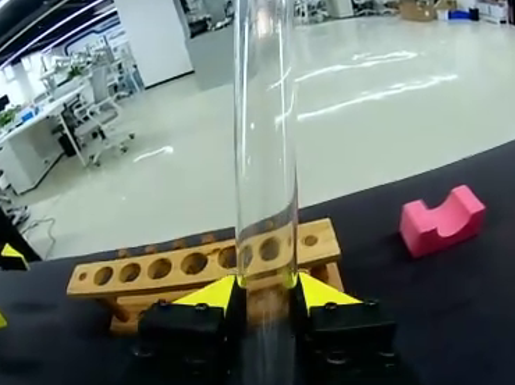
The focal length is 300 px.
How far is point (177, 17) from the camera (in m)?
4.11
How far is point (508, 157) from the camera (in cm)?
32.7
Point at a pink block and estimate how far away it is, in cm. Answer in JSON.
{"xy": [430, 230], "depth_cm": 23.4}
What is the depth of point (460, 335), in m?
0.18
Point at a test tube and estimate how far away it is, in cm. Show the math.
Pixel: (263, 84)
Edges: (237, 198), (297, 197)
Size in the image = sqrt((297 - 237)^2 + (198 - 197)^2) = 60 px
Actual size ≈ 1.9 cm
Distance from the camera = focal length * actual size / size in the image = 300 * 1.9 / 60 = 9.5 cm
